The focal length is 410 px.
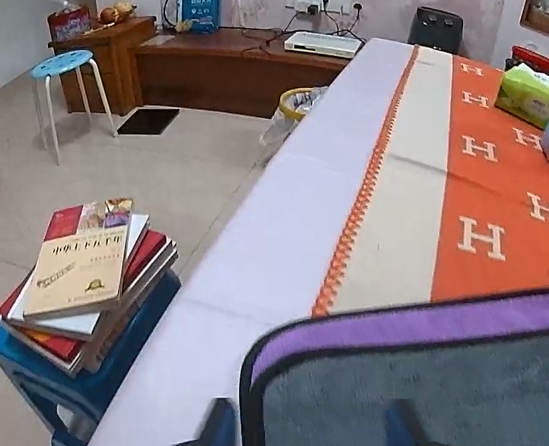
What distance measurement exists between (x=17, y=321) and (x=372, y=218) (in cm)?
48.9

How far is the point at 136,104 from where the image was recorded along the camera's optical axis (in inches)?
86.51

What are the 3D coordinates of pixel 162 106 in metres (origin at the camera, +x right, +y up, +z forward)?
(-0.629, 0.674, 2.203)

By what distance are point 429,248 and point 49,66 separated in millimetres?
1942

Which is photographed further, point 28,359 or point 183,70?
point 183,70

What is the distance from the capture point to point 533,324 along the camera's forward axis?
0.253 meters

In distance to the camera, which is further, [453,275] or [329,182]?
[329,182]

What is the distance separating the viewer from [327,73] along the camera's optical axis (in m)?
1.772

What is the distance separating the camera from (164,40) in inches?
80.75

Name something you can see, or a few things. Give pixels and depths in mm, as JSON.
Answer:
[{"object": "blue stool", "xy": [34, 371], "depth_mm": 513}, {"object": "orange tablecloth", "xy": [509, 202], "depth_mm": 373}]

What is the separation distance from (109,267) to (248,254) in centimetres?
31.1

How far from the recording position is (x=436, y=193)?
0.374m

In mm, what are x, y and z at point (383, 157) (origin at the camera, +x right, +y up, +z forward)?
(112, 71, 417)

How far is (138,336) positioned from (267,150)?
1357mm

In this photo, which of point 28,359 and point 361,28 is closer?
point 28,359

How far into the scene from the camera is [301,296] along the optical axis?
0.915 ft

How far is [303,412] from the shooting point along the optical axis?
0.204m

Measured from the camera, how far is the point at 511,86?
20.73 inches
